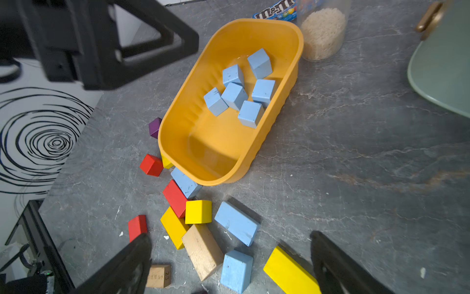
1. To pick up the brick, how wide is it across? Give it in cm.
3.2
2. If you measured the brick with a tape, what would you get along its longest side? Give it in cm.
6.0
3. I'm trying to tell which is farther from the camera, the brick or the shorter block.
brick
